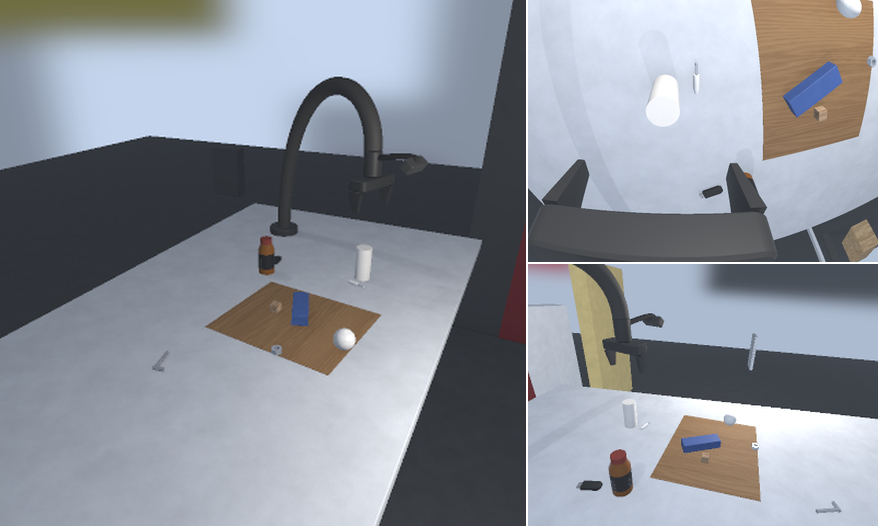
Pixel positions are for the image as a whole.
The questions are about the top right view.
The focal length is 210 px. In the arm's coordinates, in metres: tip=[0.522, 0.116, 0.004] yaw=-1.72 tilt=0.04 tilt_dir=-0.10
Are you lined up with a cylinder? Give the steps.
Cylinder: at (663, 101)
Spot straight below the gripper: (662, 107)
Gap right in the picture ~ 0.002 m
Gap up in the picture ~ 0.006 m
Picture right, in the arm's axes = (cos(yaw), sin(yaw)) = (cos(-1.72), sin(-1.72)) = (-0.149, -0.989)
Picture up, in the arm's axes = (-sin(yaw), cos(yaw)) = (0.989, -0.149)
Move = gap right * picture right + gap up * picture up = 0.002 * (-0.149, -0.989) + 0.006 * (0.989, -0.149) = (0.006, -0.003) m
Goal = tip + move = (0.522, 0.116) + (0.006, -0.003) = (0.528, 0.113) m
Distance to move = sqrt(0.006**2 + (-0.003)**2) = 0.007 m
Lined up (within 0.02 m)? 0.007 < 0.02, so yes
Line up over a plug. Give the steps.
Plug: at (696, 80)
Spot straight below the gripper: (662, 107)
Gap right in the picture ~ 0.045 m
Gap up in the picture ~ 0.010 m
Picture right, in the arm's axes = (cos(yaw), sin(yaw)) = (cos(-1.72), sin(-1.72)) = (-0.149, -0.989)
Picture up, in the arm's axes = (-sin(yaw), cos(yaw)) = (0.989, -0.149)
Move = gap right * picture right + gap up * picture up = 0.045 * (-0.149, -0.989) + 0.010 * (0.989, -0.149) = (0.003, -0.046) m
Goal = tip + move = (0.522, 0.116) + (0.003, -0.046) = (0.525, 0.070) m
Distance to move = sqrt(0.003**2 + (-0.046)**2) = 0.046 m
Lined up to begin with (within 0.02 m)? 0.046 >= 0.02, so no
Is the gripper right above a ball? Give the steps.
Ball: at (848, 4)
Spot straight below the gripper: (662, 107)
Gap right in the picture ~ 0.258 m
Gap up in the picture ~ 0.166 m
Picture right, in the arm's axes = (cos(yaw), sin(yaw)) = (cos(-1.72), sin(-1.72)) = (-0.149, -0.989)
Picture up, in the arm's axes = (-sin(yaw), cos(yaw)) = (0.989, -0.149)
Move = gap right * picture right + gap up * picture up = 0.258 * (-0.149, -0.989) + 0.166 * (0.989, -0.149) = (0.126, -0.280) m
Goal = tip + move = (0.522, 0.116) + (0.126, -0.280) = (0.648, -0.164) m
Distance to move = sqrt(0.126**2 + (-0.280)**2) = 0.307 m
Lined up (within 0.02 m)? 0.307 >= 0.02, so no
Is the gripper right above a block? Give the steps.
Block: at (813, 88)
Spot straight below the gripper: (662, 107)
Gap right in the picture ~ 0.231 m
Gap up in the picture ~ 0.020 m
Picture right, in the arm's axes = (cos(yaw), sin(yaw)) = (cos(-1.72), sin(-1.72)) = (-0.149, -0.989)
Picture up, in the arm's axes = (-sin(yaw), cos(yaw)) = (0.989, -0.149)
Move = gap right * picture right + gap up * picture up = 0.231 * (-0.149, -0.989) + 0.020 * (0.989, -0.149) = (-0.015, -0.231) m
Goal = tip + move = (0.522, 0.116) + (-0.015, -0.231) = (0.507, -0.115) m
Distance to move = sqrt((-0.015)**2 + (-0.231)**2) = 0.231 m
Lined up (within 0.02 m)? 0.231 >= 0.02, so no
